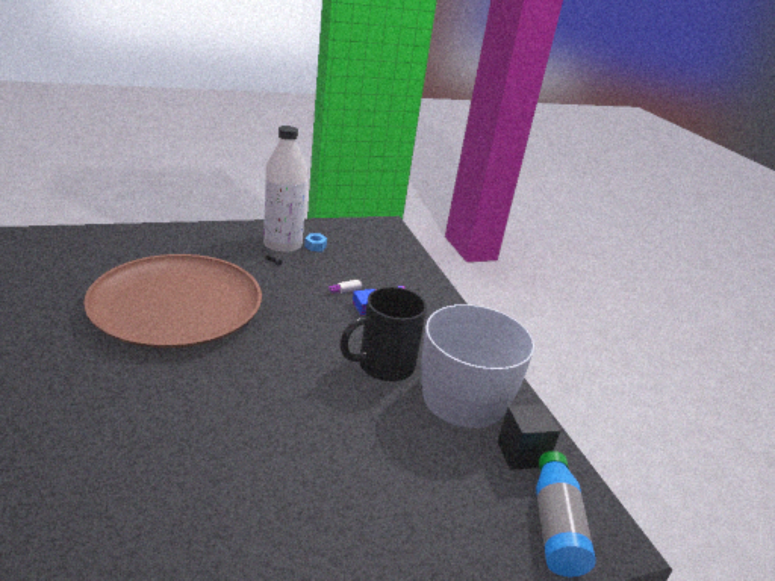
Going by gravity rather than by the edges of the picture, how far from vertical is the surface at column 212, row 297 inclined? 90 degrees
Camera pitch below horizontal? 31 degrees
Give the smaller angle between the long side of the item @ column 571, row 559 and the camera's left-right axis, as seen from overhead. 85 degrees
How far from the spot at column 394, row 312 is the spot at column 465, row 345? 4.0 inches
